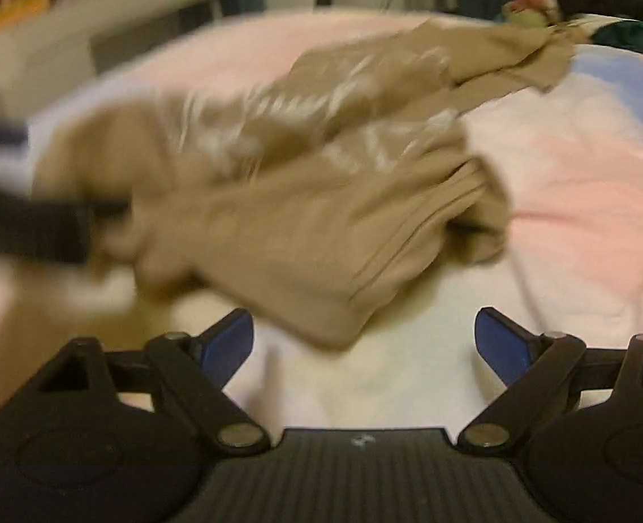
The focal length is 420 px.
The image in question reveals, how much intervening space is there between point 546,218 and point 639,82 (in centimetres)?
32.6

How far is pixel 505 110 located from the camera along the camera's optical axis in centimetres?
34.5

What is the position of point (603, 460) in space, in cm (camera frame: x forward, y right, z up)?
(4.6, 3.9, -3.0)

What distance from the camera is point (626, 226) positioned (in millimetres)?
227

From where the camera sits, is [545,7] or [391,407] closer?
[391,407]

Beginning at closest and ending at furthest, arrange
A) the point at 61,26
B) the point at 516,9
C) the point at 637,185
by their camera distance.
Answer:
the point at 637,185, the point at 61,26, the point at 516,9

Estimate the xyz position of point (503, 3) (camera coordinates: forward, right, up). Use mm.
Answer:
(1240, 661, 953)

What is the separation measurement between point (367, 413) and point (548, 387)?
0.360ft

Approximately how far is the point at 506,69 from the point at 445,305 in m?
0.338

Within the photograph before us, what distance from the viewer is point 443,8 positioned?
43.37 inches

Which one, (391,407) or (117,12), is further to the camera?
(117,12)

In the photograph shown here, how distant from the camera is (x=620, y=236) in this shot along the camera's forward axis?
0.729 feet

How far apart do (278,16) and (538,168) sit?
0.544 meters

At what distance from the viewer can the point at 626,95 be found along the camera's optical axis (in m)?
0.348

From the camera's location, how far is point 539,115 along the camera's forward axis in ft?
1.107

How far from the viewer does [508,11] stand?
1129 millimetres

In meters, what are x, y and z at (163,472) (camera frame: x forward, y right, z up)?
(0.052, -0.023, -0.030)

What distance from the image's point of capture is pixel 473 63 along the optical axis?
0.381 metres

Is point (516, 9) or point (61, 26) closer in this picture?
point (61, 26)

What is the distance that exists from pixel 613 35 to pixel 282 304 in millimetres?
1204

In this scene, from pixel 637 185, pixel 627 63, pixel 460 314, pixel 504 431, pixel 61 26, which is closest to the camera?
pixel 504 431

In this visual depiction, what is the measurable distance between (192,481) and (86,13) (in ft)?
4.857

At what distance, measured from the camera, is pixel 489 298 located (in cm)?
20.2
